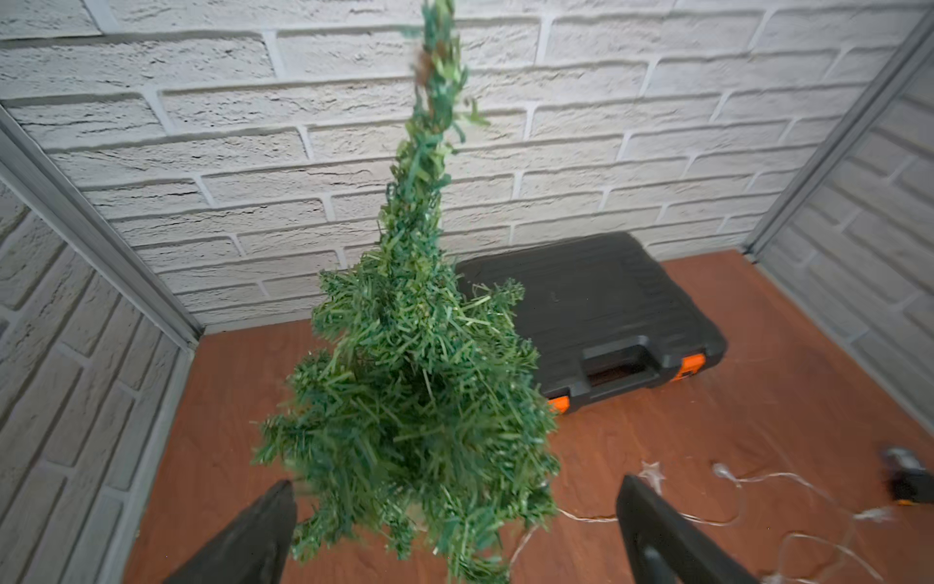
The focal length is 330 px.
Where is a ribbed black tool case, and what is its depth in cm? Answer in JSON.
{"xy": [618, 329], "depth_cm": 48.8}
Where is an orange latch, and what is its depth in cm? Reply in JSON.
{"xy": [692, 363], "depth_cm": 47.3}
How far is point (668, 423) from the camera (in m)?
0.48
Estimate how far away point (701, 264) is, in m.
0.69
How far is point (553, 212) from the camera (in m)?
0.59
